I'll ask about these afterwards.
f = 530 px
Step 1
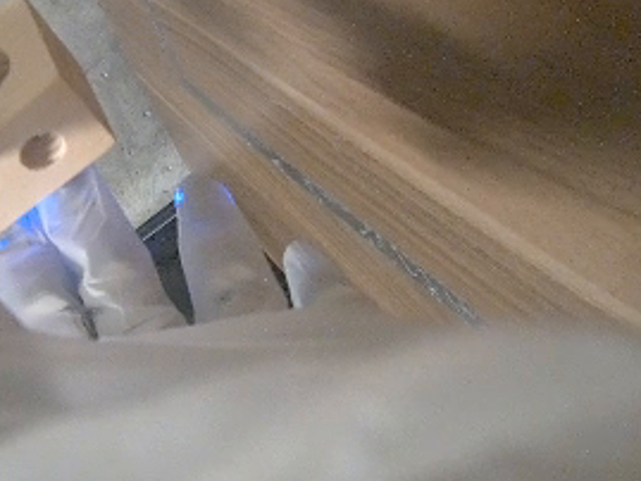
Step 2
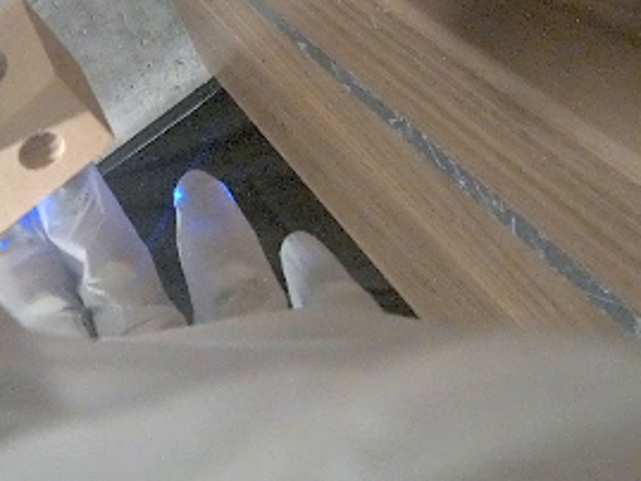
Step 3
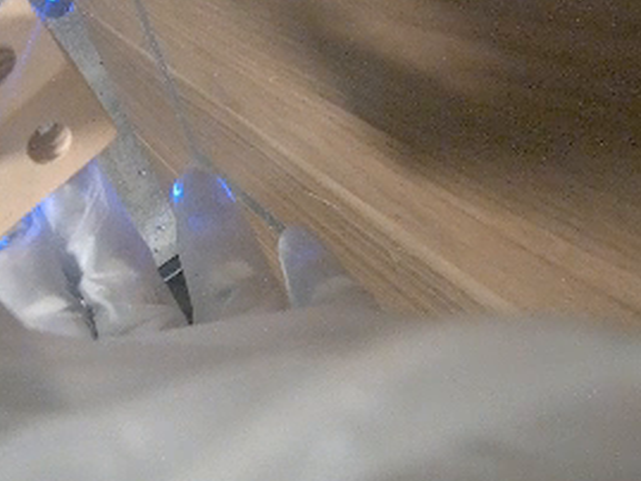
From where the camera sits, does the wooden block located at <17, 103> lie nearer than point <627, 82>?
yes
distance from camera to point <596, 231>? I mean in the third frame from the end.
19.8 centimetres
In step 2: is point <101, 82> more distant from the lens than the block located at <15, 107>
yes
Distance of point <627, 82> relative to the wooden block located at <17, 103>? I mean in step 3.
13.9 centimetres
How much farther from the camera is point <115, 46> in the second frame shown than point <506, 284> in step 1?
45.8 centimetres
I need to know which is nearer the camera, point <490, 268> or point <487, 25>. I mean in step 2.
point <487, 25>
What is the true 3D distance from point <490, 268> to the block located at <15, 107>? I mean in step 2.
29.5 centimetres
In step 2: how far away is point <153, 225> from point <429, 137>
45.3 centimetres
